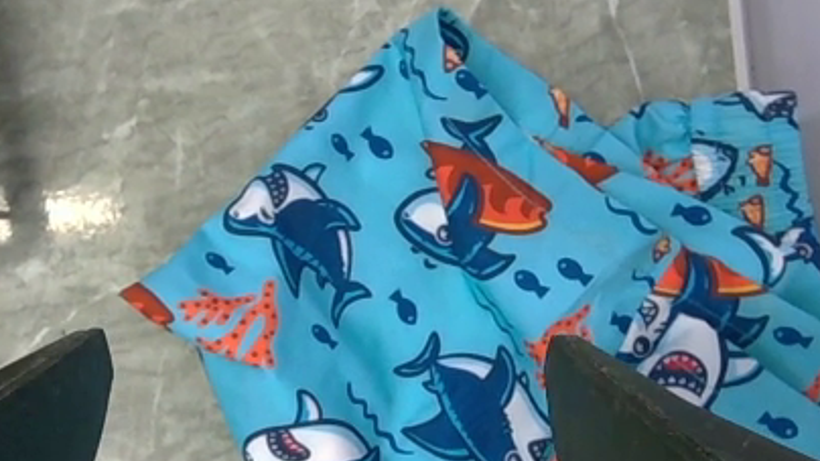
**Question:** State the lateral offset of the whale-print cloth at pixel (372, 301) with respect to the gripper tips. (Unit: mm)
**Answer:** Right: 14 millimetres.

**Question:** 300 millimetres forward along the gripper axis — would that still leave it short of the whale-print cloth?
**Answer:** No.

